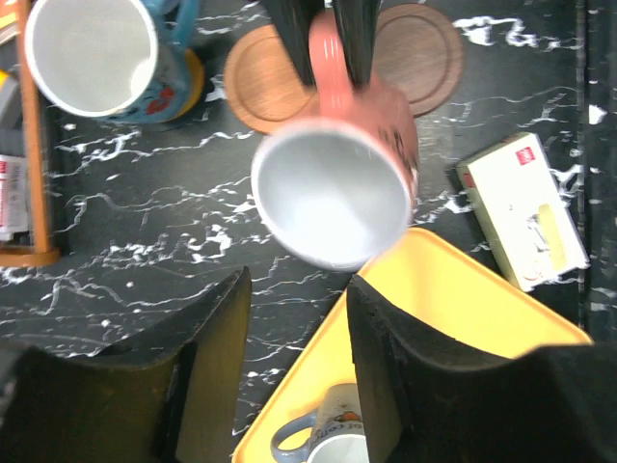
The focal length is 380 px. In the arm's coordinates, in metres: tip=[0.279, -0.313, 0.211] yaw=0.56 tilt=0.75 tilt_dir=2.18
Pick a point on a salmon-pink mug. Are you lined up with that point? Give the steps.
Salmon-pink mug: at (335, 174)
Spot straight below the gripper: (312, 228)
Offset right in the image ≈ 0.015 m
Offset up in the image ≈ 0.041 m
Image right, in the arm's axes = (cos(yaw), sin(yaw)) = (cos(0.56), sin(0.56)) = (0.847, 0.531)
Image up, in the arm's axes = (-sin(yaw), cos(yaw)) = (-0.531, 0.847)
Move = offset right × image right + offset up × image up = 0.015 × (0.847, 0.531) + 0.041 × (-0.531, 0.847) = (-0.009, 0.043) m
Target = tip + move = (0.279, -0.313) + (-0.009, 0.043) = (0.270, -0.270) m
Distance to move = √((-0.009)² + 0.043²) = 0.044 m
Lined up (within 0.02 m)? 0.044 ≥ 0.02, so no
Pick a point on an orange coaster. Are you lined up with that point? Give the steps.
Orange coaster: at (266, 92)
Spot straight below the gripper: (312, 228)
Offset right in the image ≈ -0.039 m
Offset up in the image ≈ 0.117 m
Image right, in the arm's axes = (cos(yaw), sin(yaw)) = (cos(0.56), sin(0.56)) = (0.847, 0.531)
Image up, in the arm's axes = (-sin(yaw), cos(yaw)) = (-0.531, 0.847)
Move = offset right × image right + offset up × image up = -0.039 × (0.847, 0.531) + 0.117 × (-0.531, 0.847) = (-0.095, 0.078) m
Target = tip + move = (0.279, -0.313) + (-0.095, 0.078) = (0.184, -0.235) m
Distance to move = √((-0.095)² + 0.078²) = 0.123 m
Lined up (within 0.02 m)? 0.123 ≥ 0.02, so no
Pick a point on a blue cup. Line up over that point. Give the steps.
Blue cup: at (106, 58)
Spot straight below the gripper: (312, 228)
Offset right in the image ≈ -0.156 m
Offset up in the image ≈ 0.135 m
Image right, in the arm's axes = (cos(yaw), sin(yaw)) = (cos(0.56), sin(0.56)) = (0.847, 0.531)
Image up, in the arm's axes = (-sin(yaw), cos(yaw)) = (-0.531, 0.847)
Move = offset right × image right + offset up × image up = -0.156 × (0.847, 0.531) + 0.135 × (-0.531, 0.847) = (-0.204, 0.032) m
Target = tip + move = (0.279, -0.313) + (-0.204, 0.032) = (0.075, -0.281) m
Distance to move = √((-0.204)² + 0.032²) = 0.206 m
Lined up to begin with (within 0.02 m)? 0.206 ≥ 0.02, so no
